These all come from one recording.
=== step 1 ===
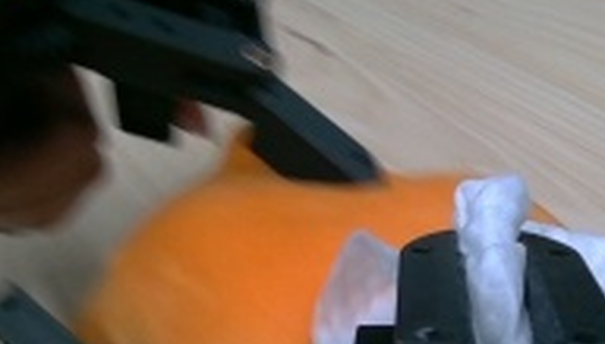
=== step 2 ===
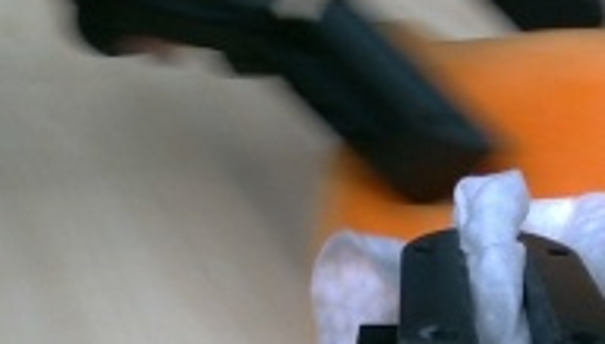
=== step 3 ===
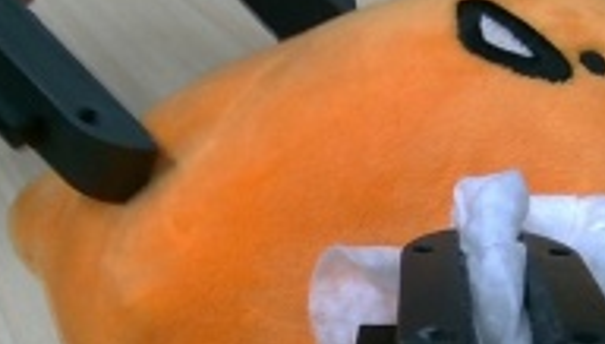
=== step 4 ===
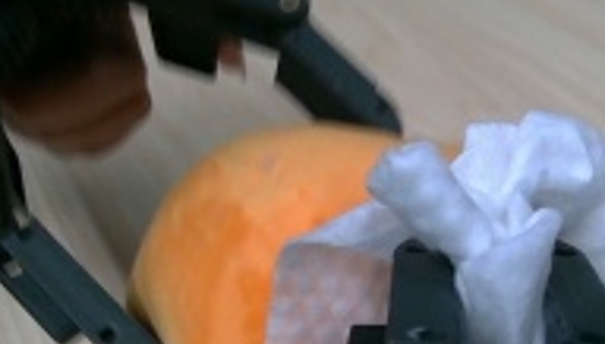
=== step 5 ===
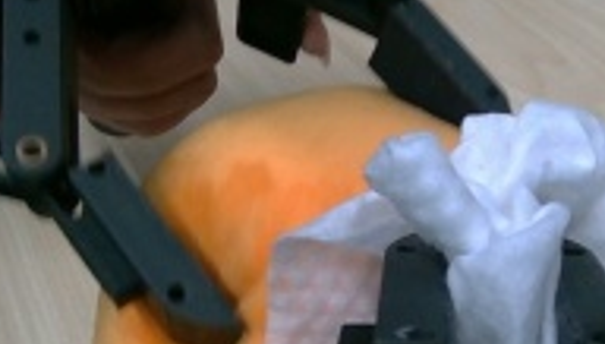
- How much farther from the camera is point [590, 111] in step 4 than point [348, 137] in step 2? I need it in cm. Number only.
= 17.2
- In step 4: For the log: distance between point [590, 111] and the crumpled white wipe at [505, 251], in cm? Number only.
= 20.9
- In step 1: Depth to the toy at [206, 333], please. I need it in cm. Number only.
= 11.6
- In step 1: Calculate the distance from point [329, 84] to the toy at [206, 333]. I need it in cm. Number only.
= 25.3
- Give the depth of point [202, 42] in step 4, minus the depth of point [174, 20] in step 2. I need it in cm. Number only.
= 7.7
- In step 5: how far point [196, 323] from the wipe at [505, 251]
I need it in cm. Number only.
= 5.0
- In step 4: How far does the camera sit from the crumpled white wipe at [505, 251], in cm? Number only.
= 8.6
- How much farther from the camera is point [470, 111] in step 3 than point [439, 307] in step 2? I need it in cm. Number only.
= 2.2
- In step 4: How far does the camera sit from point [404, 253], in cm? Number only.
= 9.5
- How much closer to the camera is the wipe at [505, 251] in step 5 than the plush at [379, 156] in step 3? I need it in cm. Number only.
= 2.0
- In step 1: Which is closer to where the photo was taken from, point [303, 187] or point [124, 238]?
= point [303, 187]
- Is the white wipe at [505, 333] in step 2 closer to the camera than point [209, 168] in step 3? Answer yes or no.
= Yes.
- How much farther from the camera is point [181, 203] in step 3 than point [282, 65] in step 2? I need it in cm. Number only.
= 2.3
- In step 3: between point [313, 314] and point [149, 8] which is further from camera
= point [149, 8]
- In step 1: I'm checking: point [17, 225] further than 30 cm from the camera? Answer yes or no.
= No.
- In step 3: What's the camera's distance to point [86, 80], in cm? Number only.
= 12.2
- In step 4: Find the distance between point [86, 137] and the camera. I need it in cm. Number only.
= 20.9
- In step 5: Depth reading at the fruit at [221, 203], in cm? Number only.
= 14.0
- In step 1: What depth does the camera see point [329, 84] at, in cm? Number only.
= 35.7
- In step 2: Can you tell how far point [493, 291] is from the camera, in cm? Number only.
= 8.7
